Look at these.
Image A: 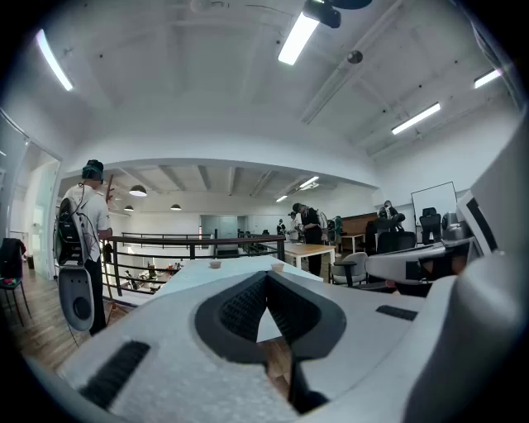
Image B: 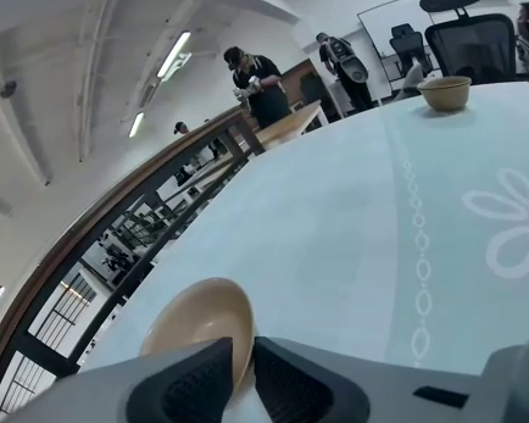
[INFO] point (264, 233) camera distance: 0.29 metres
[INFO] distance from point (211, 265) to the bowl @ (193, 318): 0.16 metres
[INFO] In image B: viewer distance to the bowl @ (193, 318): 0.13 metres
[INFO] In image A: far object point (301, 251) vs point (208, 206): Point (208, 206)
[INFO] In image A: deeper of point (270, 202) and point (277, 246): Point (270, 202)
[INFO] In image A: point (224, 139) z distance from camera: 1.75 metres
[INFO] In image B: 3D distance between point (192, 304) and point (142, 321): 0.24 metres
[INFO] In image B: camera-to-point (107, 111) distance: 3.45 metres
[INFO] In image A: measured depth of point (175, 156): 1.48 metres
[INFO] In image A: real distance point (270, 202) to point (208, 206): 3.10 metres
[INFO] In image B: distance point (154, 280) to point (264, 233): 0.30 metres
